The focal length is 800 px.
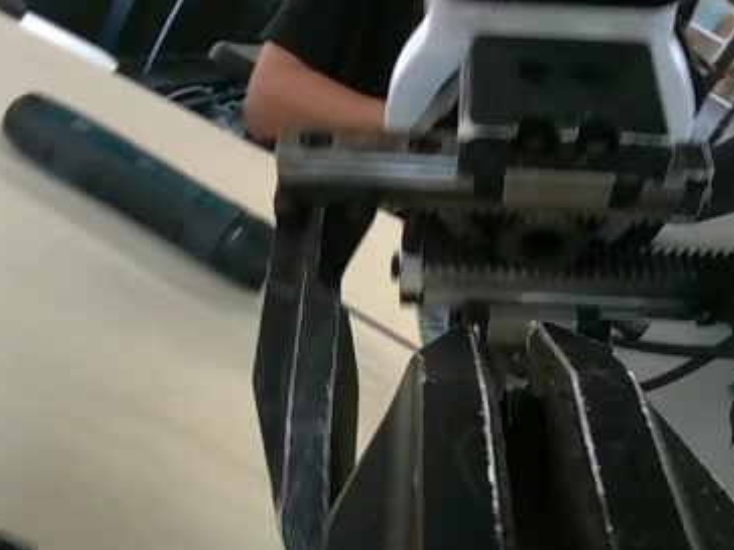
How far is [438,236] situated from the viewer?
146mm

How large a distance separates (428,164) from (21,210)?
0.342m

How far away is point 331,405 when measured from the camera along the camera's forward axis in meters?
0.120

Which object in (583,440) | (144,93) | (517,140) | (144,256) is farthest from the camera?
(144,93)

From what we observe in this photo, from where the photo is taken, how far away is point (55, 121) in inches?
17.77

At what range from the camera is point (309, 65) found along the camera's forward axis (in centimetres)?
94.2

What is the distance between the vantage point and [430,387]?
0.243ft

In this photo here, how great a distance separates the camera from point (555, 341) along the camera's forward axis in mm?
82

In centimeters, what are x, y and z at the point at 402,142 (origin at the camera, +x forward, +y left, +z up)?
(13.2, -0.6, 2.2)

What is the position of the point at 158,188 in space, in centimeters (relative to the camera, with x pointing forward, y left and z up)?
(44.5, 11.3, 4.7)

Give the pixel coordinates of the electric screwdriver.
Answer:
(130, 184)

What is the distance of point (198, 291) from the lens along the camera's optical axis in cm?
43.5

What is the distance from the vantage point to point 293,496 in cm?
11.0

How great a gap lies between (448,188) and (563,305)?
0.034m

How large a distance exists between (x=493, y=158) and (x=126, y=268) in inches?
13.00

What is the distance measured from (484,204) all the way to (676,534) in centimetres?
7.5

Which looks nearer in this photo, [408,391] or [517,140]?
[408,391]

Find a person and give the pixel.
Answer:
(339, 25)

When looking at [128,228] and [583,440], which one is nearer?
[583,440]
